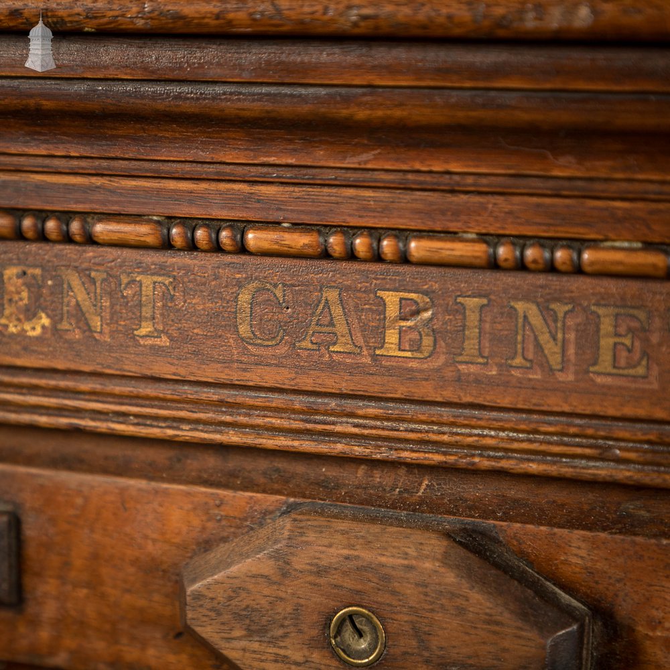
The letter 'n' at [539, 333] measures 1.9cm across.
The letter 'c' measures 1.5cm across.
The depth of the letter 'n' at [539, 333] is 37.4cm.
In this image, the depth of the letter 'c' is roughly 39.6cm.
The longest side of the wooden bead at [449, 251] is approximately 2.4cm.
